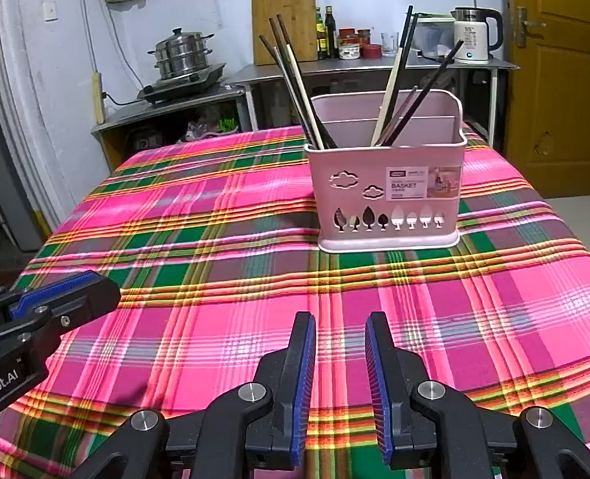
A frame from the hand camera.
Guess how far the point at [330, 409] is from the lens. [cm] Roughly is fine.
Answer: 22
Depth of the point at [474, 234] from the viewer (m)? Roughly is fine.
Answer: 0.34
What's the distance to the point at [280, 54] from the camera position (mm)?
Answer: 297
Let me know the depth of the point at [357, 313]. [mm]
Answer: 291
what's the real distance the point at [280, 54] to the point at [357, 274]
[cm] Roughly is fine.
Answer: 22
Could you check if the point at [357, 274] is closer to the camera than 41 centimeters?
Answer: yes
